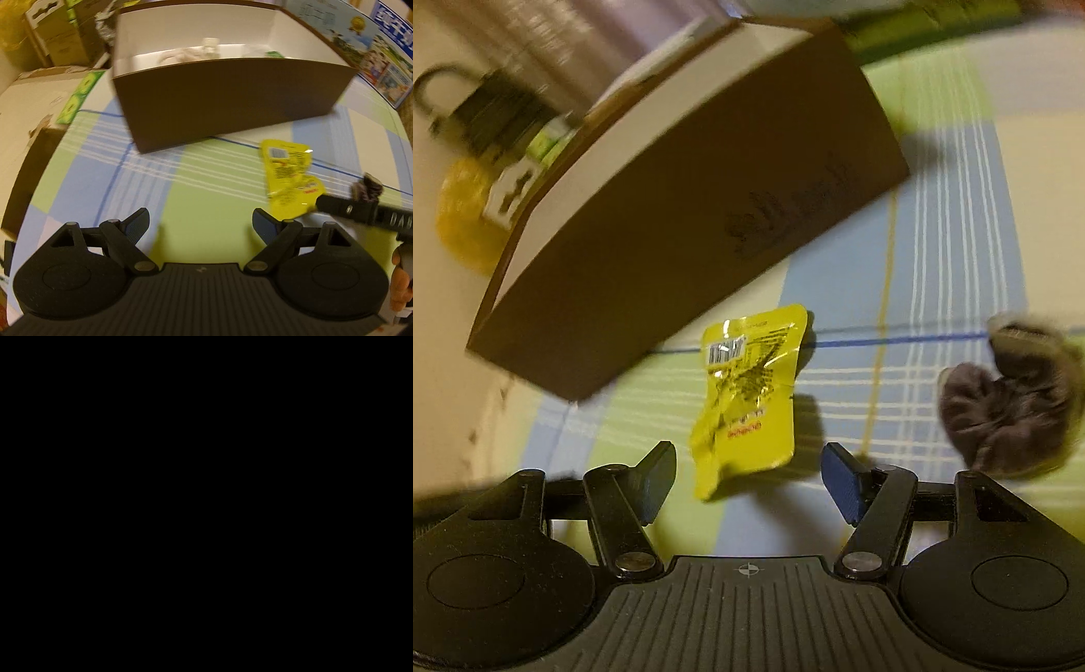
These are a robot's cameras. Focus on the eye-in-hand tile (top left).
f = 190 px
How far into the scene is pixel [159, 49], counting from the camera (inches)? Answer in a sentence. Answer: In camera coordinates, pixel [159, 49] has a depth of 13.5 in.
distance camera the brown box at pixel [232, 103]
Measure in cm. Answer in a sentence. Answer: The z-distance from the camera to the brown box at pixel [232, 103] is 20.5 cm.
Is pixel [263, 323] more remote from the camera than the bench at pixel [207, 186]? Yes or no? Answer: no
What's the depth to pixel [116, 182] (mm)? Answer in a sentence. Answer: The range from the camera to pixel [116, 182] is 218 mm.
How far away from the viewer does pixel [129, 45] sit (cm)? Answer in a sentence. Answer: Along the camera's viewing axis, pixel [129, 45] is 31.3 cm out.
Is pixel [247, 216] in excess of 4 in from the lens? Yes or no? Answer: yes
